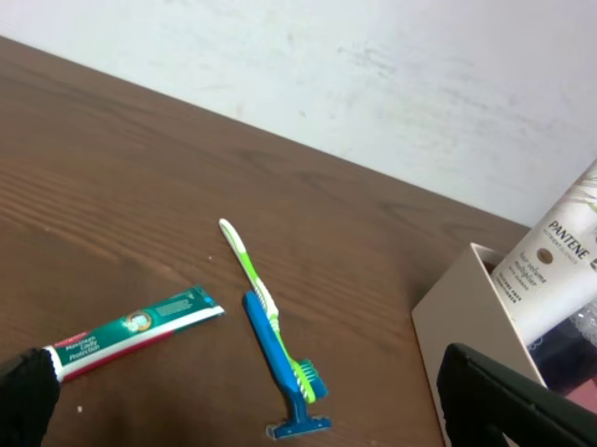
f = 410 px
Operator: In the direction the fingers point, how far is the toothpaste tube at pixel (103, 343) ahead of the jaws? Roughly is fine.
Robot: 11 centimetres.
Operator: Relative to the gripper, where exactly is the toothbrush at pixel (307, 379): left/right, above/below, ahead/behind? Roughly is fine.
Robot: Right by 5 centimetres / down by 14 centimetres / forward by 13 centimetres.
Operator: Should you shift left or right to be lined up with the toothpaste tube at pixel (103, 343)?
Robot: Left.
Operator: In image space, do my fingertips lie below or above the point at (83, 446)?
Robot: Above.
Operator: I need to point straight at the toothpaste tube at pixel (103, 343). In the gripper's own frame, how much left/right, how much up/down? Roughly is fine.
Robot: Left by 8 centimetres / down by 10 centimetres.
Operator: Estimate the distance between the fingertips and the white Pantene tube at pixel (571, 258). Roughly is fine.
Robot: 26 centimetres.
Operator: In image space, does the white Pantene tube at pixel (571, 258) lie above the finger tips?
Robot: Yes.
